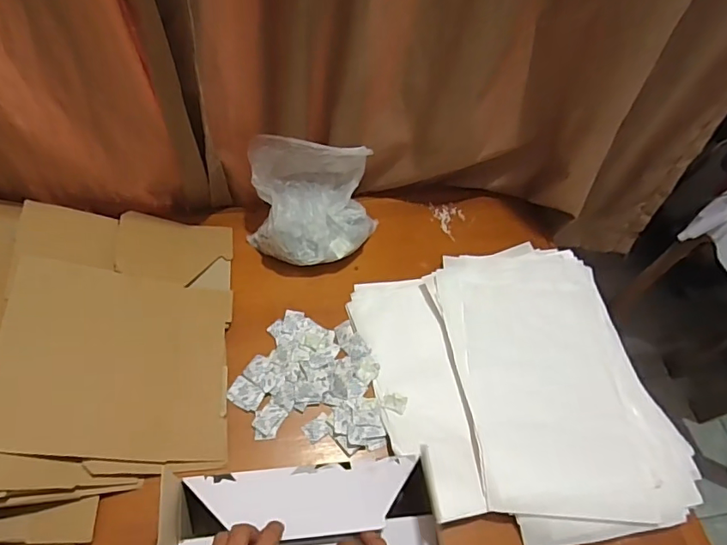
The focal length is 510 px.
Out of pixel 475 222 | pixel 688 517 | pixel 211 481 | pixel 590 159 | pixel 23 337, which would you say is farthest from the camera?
pixel 475 222

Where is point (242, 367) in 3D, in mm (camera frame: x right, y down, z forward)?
(-185, 144, 743)

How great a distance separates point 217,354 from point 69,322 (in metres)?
0.215

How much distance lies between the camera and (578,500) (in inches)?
26.87

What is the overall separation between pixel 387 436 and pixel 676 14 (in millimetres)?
620

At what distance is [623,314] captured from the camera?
1.827 meters

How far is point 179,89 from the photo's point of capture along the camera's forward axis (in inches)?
25.04

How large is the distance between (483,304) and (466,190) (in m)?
0.274

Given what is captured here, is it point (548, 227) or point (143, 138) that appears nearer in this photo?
point (143, 138)

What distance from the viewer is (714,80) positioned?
2.703ft

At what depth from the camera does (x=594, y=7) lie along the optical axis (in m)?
0.670

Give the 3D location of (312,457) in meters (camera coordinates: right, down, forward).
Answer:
(-0.073, 0.255, 0.689)

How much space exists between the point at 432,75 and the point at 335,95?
0.143 metres

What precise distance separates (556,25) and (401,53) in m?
0.207

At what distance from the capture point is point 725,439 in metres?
1.647

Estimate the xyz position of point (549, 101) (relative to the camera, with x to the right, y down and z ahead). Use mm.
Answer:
(273, -256, 807)

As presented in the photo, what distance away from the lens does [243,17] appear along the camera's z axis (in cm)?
65.9

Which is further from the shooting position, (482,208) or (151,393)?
(482,208)

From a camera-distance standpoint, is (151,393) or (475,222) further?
(475,222)

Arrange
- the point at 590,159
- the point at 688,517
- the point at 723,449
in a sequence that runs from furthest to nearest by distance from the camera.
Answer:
1. the point at 723,449
2. the point at 590,159
3. the point at 688,517

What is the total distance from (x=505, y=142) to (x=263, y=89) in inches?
16.40

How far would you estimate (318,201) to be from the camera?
2.735 feet

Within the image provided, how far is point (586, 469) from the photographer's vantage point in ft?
2.326
